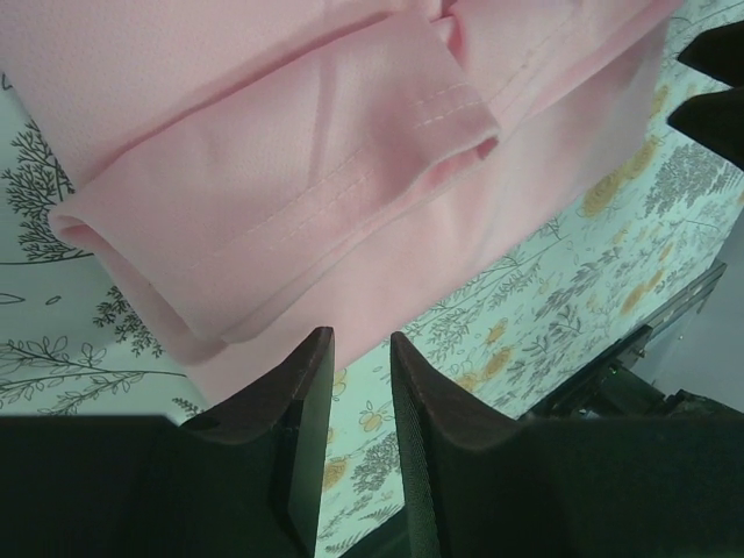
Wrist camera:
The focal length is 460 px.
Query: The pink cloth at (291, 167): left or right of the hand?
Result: left
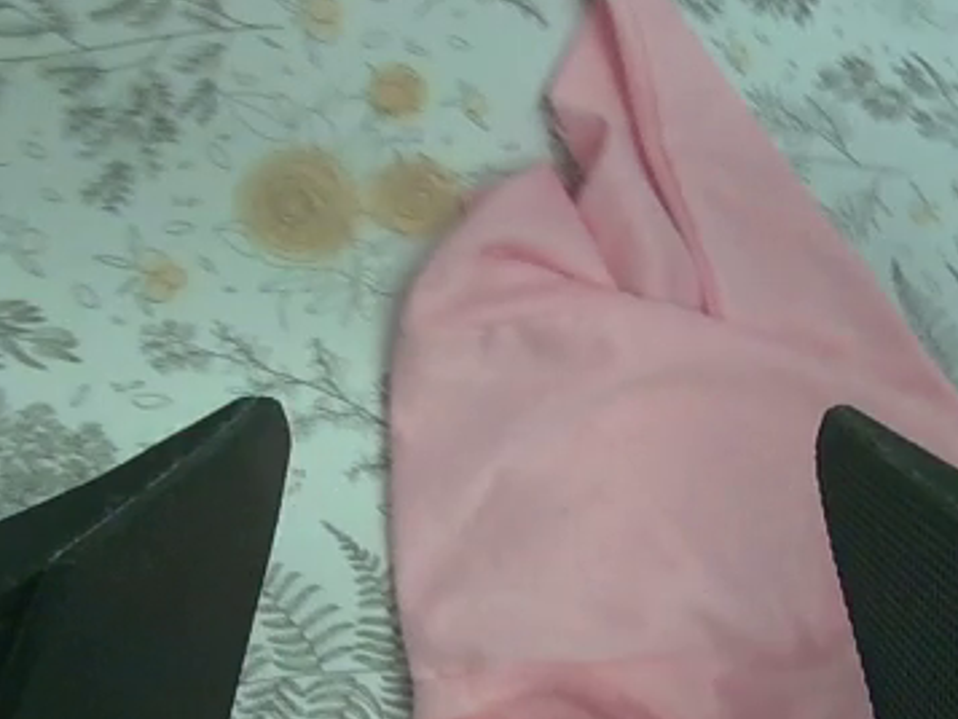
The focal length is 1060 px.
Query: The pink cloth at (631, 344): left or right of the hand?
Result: right
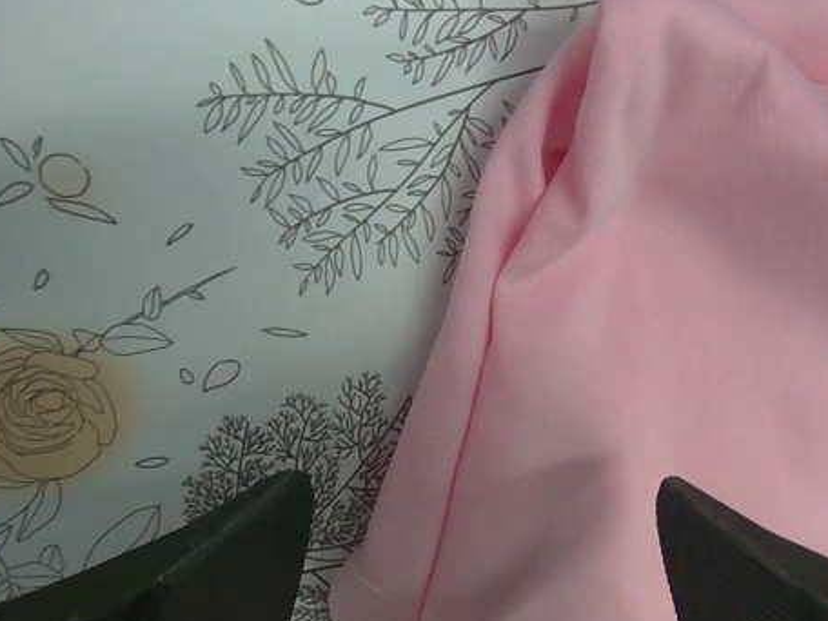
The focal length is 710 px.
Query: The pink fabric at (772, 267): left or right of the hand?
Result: right
